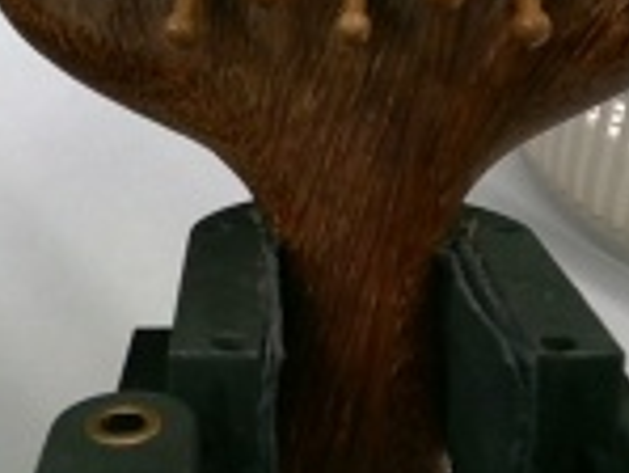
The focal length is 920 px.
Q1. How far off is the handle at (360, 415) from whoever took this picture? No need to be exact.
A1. 8 cm

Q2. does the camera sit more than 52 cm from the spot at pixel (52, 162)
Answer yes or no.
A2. No

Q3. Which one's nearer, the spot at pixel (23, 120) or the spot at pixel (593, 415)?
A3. The spot at pixel (593, 415)

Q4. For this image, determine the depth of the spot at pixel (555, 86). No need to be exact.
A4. 8 cm

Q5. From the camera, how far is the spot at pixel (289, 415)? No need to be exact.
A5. 8 cm

